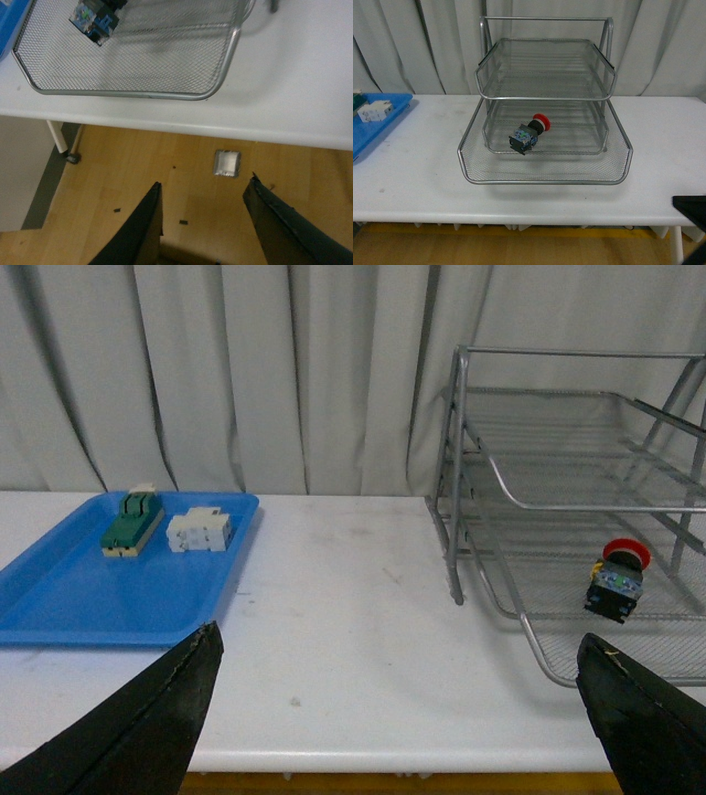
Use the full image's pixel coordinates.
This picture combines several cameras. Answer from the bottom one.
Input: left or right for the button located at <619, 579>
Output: right
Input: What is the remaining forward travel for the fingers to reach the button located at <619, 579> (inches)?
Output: 8.6
